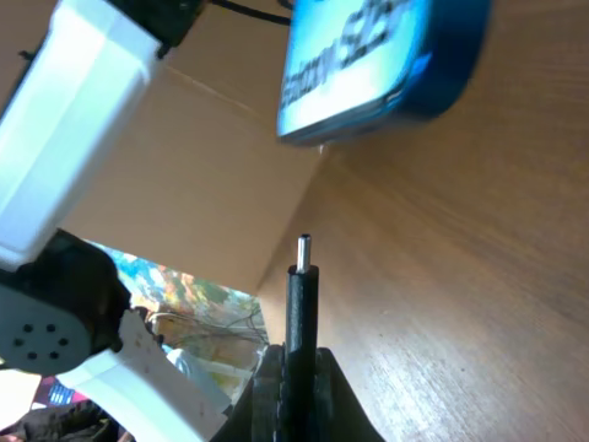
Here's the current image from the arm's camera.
* **pixel 120,285 depth estimate (cm):** 36
* **depth order pixel 584,118 vs pixel 549,362 - farther:** pixel 584,118
* **measured distance pixel 68,345 to pixel 285,197 (cm):** 66
* **pixel 79,20 compared to pixel 68,345, nearer:** pixel 79,20
* **pixel 65,273 camera depth (cm):** 31
* **pixel 285,197 depth estimate (cm):** 92
